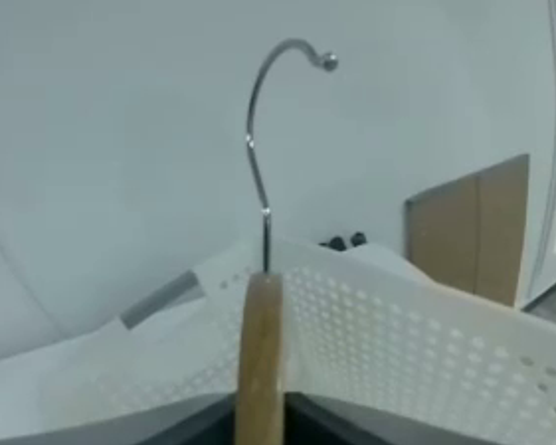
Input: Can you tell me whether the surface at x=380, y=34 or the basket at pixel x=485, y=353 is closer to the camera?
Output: That's the basket at pixel x=485, y=353.
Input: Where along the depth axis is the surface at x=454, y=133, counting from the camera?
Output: About 82.8 cm from the camera.
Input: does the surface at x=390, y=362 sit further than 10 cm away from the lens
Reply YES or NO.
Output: YES.
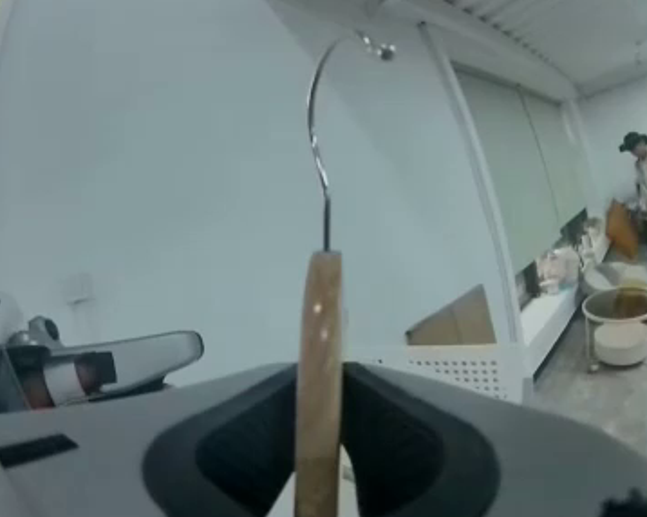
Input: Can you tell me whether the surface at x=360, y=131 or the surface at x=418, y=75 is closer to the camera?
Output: That's the surface at x=360, y=131.
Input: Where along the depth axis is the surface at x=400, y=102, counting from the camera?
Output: About 121.6 cm from the camera.
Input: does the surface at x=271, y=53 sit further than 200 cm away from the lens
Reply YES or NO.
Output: NO.
